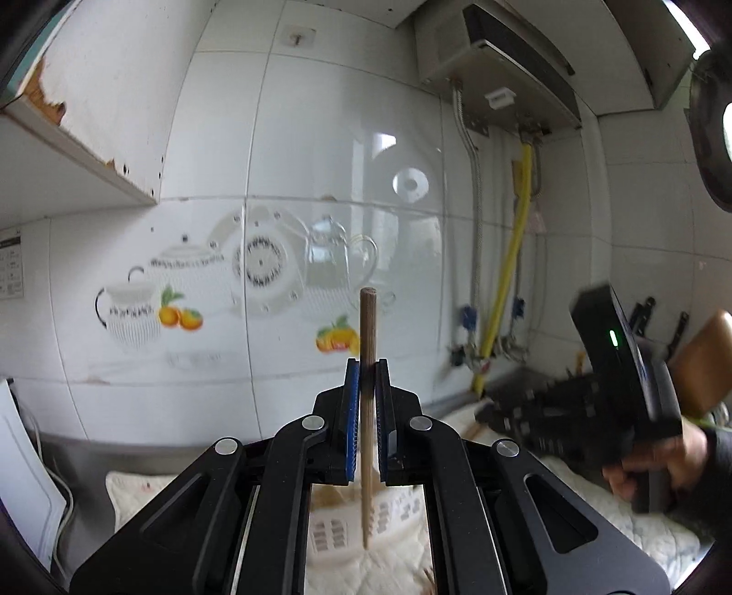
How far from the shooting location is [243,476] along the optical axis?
0.062 meters

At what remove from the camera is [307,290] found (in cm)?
38.8

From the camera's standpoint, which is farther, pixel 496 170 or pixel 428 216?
pixel 496 170

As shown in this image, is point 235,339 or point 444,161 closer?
point 235,339

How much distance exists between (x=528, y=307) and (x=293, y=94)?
2.254 ft

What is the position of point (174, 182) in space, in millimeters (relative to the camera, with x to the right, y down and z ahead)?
(-254, -148, 282)

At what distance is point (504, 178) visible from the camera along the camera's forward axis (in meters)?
0.547

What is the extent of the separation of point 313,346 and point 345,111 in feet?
1.195

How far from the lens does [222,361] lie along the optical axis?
0.344m

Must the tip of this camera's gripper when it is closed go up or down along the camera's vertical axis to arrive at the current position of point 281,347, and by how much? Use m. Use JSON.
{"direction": "down", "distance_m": 0.037}

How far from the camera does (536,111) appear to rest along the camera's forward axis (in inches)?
15.45

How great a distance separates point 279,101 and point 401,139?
21.1cm

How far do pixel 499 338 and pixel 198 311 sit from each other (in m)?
0.574

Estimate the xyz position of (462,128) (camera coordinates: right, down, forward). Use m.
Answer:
(0.152, -0.273, 0.383)

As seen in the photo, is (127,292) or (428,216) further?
(428,216)

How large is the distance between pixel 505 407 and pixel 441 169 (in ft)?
1.360

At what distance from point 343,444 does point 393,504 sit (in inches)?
11.48

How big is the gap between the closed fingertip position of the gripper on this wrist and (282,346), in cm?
28.2

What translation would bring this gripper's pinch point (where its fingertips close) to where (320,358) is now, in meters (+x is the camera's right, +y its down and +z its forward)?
(-0.072, 0.058, 0.280)

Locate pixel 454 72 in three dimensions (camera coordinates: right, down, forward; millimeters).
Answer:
(139, -364, 335)

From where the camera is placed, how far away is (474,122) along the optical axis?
48.9cm

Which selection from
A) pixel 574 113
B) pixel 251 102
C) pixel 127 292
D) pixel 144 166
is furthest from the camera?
pixel 574 113

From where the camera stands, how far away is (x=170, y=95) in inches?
9.14

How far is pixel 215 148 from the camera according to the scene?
0.980 ft

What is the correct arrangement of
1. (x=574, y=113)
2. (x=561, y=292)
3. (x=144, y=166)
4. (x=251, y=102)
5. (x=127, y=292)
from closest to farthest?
(x=144, y=166), (x=127, y=292), (x=251, y=102), (x=574, y=113), (x=561, y=292)

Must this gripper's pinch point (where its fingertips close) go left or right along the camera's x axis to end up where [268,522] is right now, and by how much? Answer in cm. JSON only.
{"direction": "left", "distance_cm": 2.1}

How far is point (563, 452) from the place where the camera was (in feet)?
0.412
